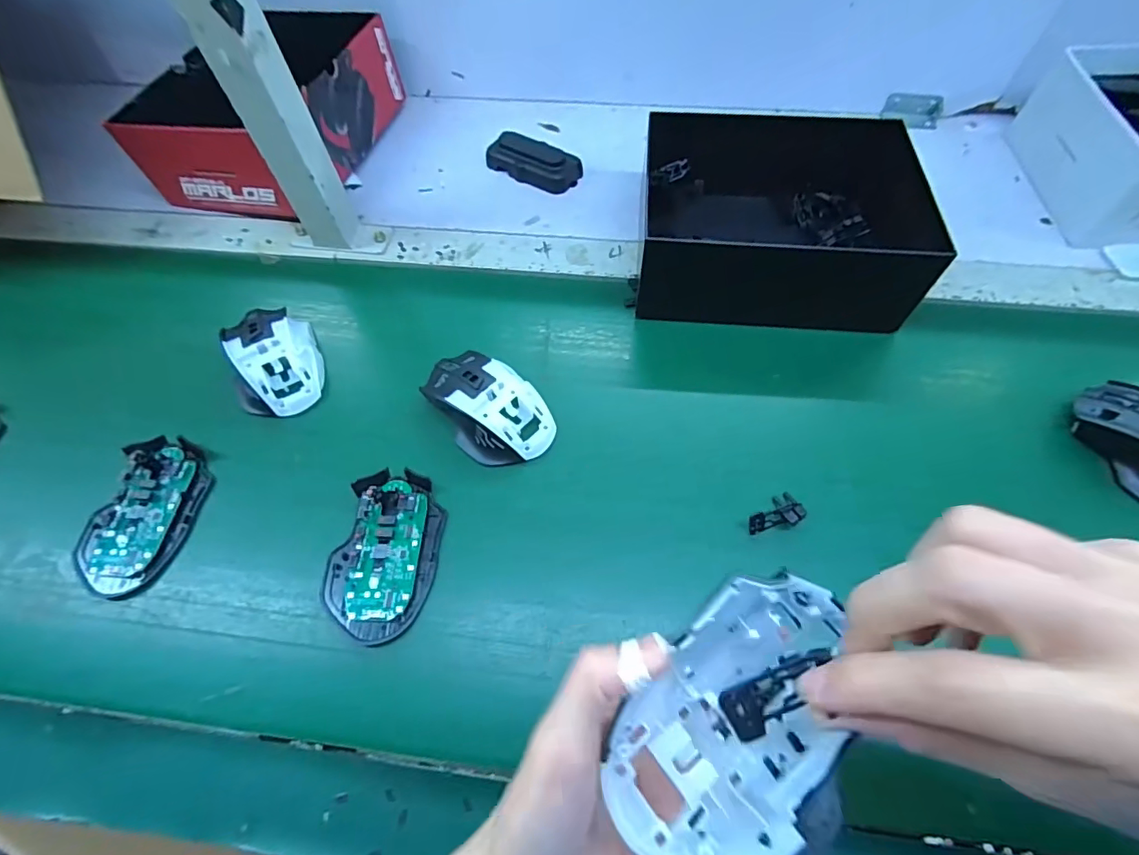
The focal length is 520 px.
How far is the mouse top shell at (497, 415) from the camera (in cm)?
40.3
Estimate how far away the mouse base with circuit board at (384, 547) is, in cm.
36.0
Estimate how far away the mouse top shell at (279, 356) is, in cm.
42.8
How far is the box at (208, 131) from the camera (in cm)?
54.9
